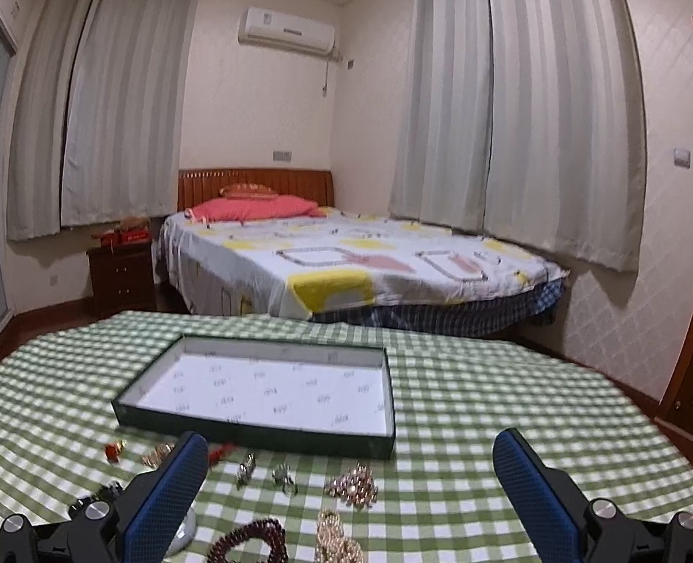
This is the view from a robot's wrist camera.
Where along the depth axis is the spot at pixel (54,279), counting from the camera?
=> Around 1.98 m
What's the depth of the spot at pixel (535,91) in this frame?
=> Around 1.49 m
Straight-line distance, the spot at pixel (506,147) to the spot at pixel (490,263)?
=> Around 0.82 m
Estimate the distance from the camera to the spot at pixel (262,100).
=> Around 2.71 m
